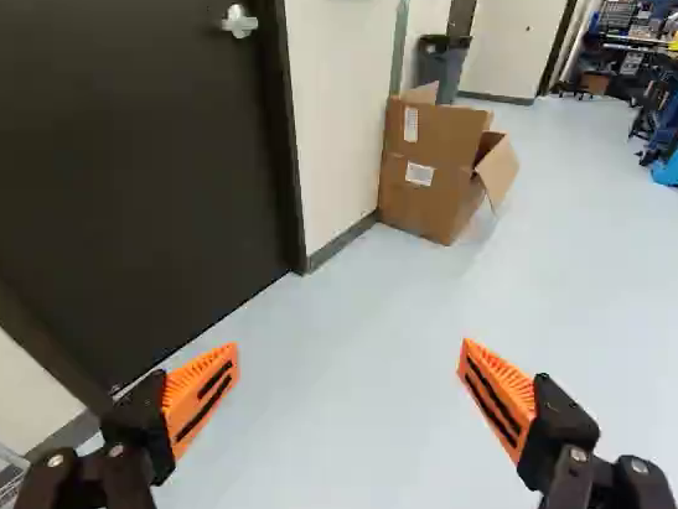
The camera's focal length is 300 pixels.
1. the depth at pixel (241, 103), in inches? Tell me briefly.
Along the camera's viewing axis, pixel (241, 103) is 40.1 inches out.
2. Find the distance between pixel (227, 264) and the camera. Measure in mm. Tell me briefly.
In this image, the depth of pixel (227, 264) is roughly 1200 millimeters.
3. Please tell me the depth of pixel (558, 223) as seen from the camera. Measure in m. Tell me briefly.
The distance between the lens and pixel (558, 223) is 1.945 meters.
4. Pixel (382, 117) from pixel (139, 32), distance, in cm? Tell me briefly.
The real-world distance between pixel (382, 117) and pixel (139, 32) is approximately 106.8 centimeters.
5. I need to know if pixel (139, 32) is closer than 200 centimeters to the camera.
Yes
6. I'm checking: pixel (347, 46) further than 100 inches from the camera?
No
